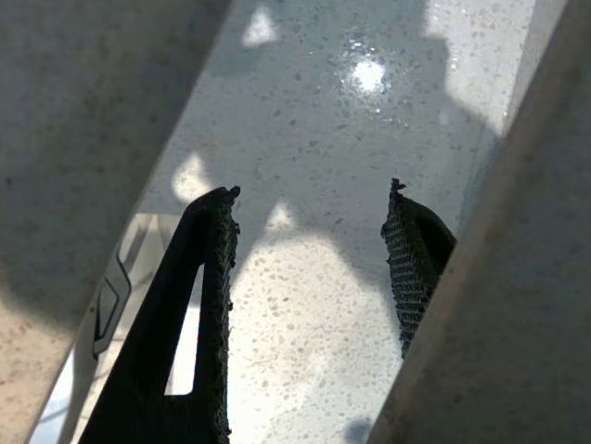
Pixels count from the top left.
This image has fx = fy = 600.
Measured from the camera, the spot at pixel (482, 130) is thirty-three centimetres away.
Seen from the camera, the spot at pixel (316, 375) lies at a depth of thirty-seven centimetres.
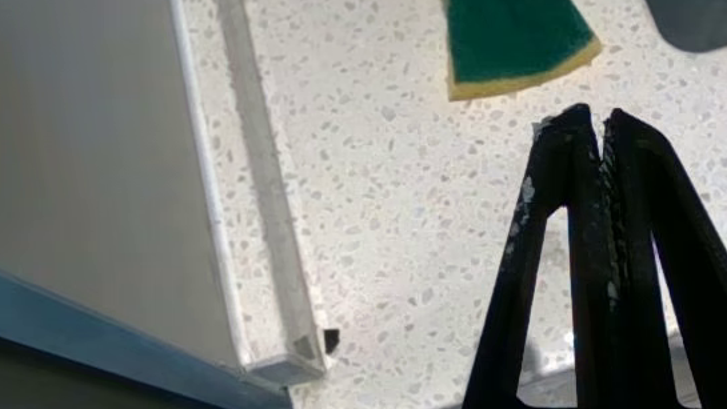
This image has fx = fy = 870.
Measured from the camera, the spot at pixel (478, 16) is thirty-three centimetres away.
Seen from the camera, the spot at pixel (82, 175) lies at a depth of twenty centimetres.
